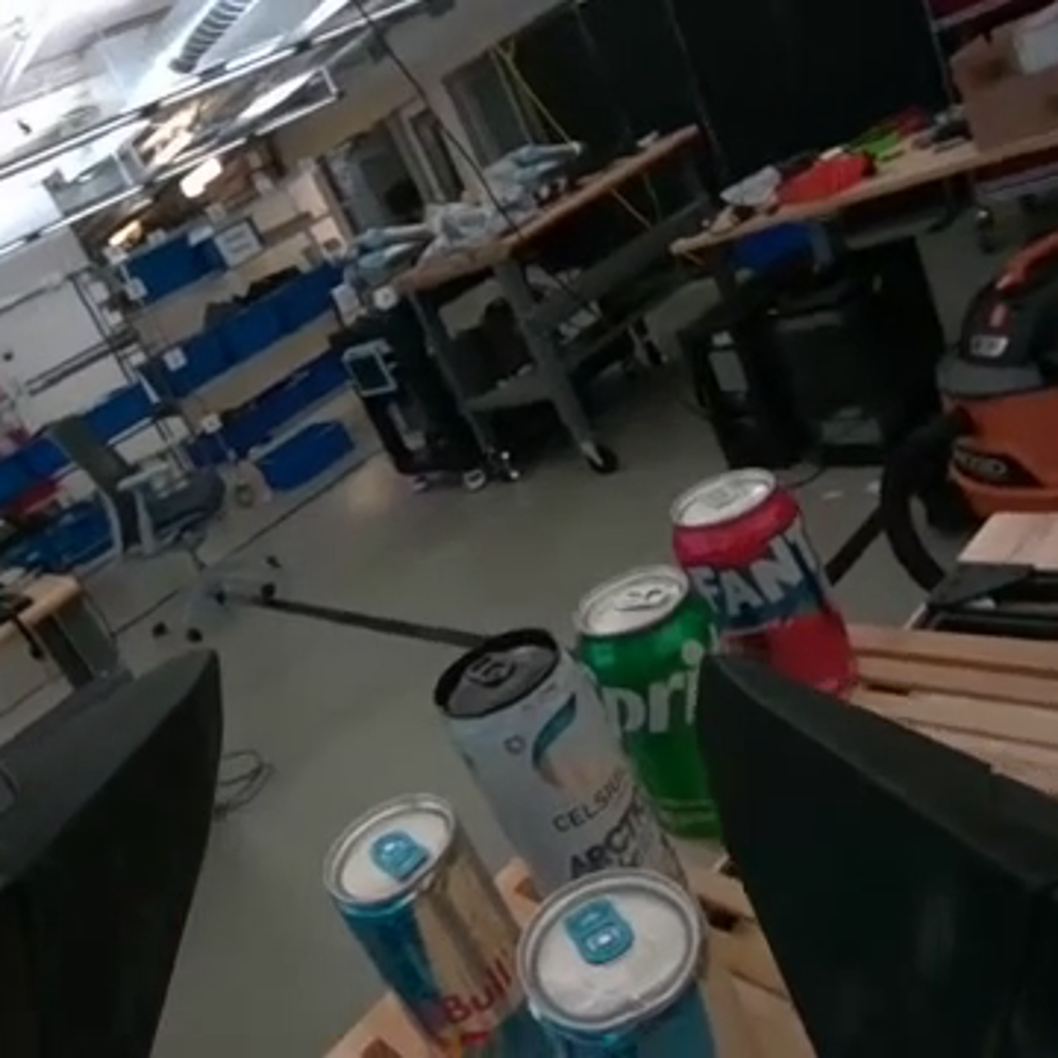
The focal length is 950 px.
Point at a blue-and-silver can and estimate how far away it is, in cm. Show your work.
Position in the image: (609, 956)
Edge pixels: (521, 963), (700, 963)
Apparent size = 700 - 521 = 179 px
Physical size ≈ 4.9 cm
Depth = focal length · physical size / apparent size = 950 · 4.9 / 179 = 26.0 cm
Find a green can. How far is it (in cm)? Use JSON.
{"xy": [642, 621], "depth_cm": 41.8}
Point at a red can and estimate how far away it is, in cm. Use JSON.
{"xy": [739, 533], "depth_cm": 46.6}
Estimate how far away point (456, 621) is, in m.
3.28
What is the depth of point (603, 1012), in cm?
23.6
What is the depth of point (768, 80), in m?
3.72
